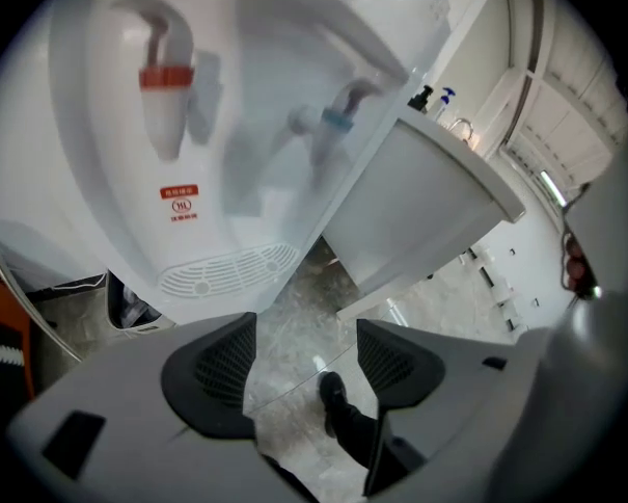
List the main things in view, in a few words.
Water dispenser, gripper jaws, counter, pump bottles, floor, shoe

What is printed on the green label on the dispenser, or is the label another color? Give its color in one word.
Red

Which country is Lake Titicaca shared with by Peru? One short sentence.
Peru shares Lake Titicaca with Bolivia.

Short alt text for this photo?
Gripper facing a white water dispenser

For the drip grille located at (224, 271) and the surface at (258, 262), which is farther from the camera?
The surface at (258, 262).

